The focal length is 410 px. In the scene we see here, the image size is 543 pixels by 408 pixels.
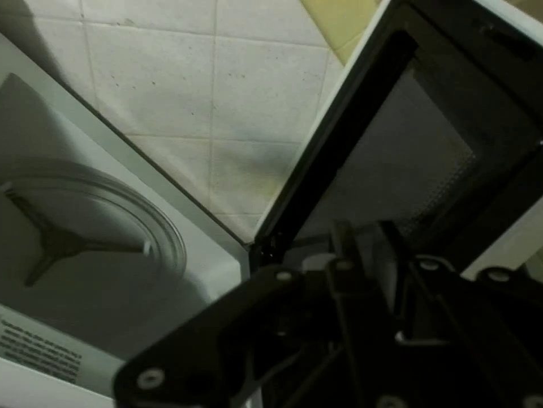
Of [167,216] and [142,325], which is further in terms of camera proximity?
[142,325]

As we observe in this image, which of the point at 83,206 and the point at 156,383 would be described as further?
the point at 83,206

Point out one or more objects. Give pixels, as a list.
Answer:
- clear turntable [167,232]

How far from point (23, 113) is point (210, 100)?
0.161 metres

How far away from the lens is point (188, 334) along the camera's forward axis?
96 millimetres

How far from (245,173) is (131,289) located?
201mm

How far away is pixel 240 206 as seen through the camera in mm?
518

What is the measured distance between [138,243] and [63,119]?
161 millimetres

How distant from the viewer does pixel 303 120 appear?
44.6 centimetres

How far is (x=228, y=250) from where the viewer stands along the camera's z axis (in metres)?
0.495

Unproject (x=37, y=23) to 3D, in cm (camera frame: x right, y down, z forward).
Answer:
(-19.5, -15.0, 35.4)

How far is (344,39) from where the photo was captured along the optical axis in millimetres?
388

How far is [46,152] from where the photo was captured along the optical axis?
379mm

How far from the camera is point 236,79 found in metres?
0.407

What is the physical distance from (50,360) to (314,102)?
12.72 inches

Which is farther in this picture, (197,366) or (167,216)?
(167,216)

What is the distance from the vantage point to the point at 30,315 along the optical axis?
521 millimetres

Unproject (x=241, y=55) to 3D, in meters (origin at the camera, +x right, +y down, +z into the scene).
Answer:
(-0.028, -0.139, 0.391)
